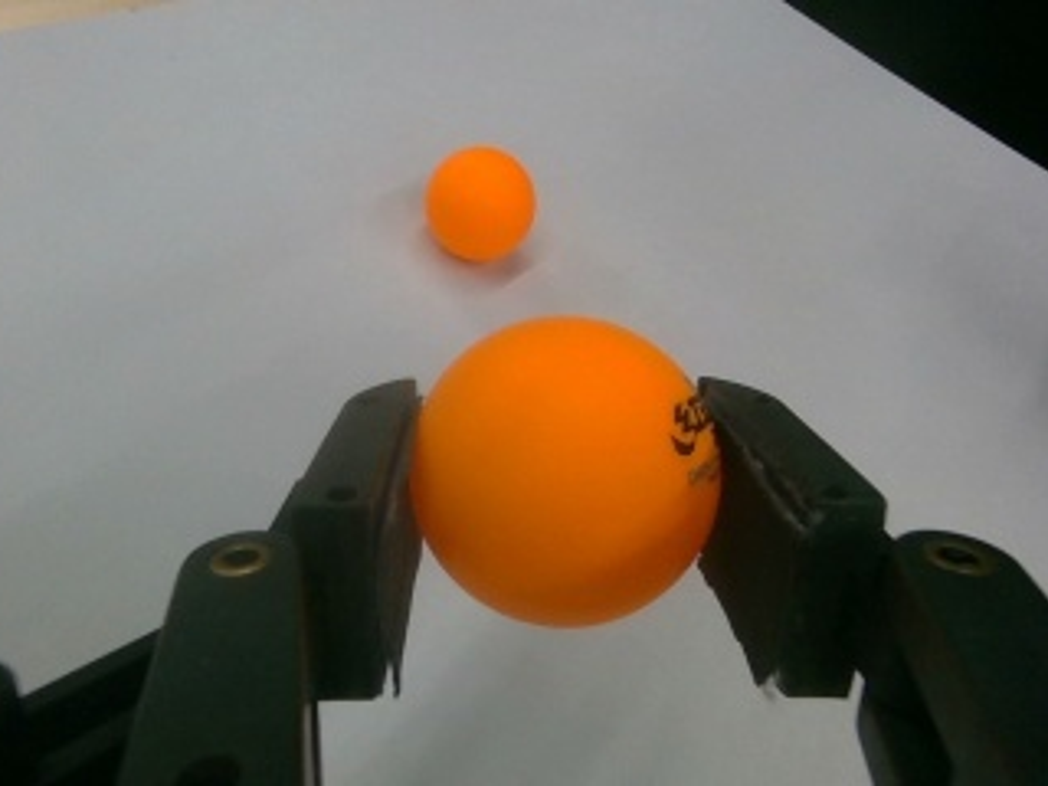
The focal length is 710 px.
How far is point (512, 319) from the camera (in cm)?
25.7
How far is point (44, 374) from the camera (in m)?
0.200
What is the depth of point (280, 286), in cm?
23.9
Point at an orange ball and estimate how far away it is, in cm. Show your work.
Pixel: (479, 194)
Endpoints: (481, 149), (481, 260)
Size in the image = 260 - 149 = 111 px
Real size ≈ 3.8 cm
Distance = focal length × real size / size in the image = 710 × 3.8 / 111 = 24.3 cm
